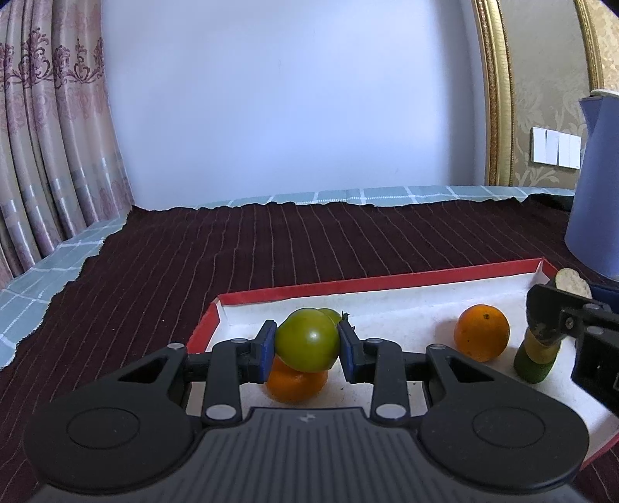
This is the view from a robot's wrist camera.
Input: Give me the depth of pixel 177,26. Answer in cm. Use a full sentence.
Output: From the lens, pixel 177,26 is about 63.8 centimeters away.
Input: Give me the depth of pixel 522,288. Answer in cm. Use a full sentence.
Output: From the lens, pixel 522,288 is about 22.8 centimeters away.
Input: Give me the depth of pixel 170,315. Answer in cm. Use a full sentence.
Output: From the lens, pixel 170,315 is about 27.3 centimeters away.
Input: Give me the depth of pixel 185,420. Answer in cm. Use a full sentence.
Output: From the lens, pixel 185,420 is about 5.4 centimeters away.
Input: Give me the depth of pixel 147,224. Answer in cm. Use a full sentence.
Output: From the lens, pixel 147,224 is about 53.1 centimeters away.
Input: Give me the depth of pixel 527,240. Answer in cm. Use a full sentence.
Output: From the lens, pixel 527,240 is about 31.6 centimeters away.
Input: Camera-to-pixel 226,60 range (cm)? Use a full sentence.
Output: The camera is separated from pixel 226,60 by 68.7 centimeters.
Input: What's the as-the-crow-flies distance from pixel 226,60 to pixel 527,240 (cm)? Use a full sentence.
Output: The estimated distance from pixel 527,240 to pixel 226,60 is 86.1 centimeters.
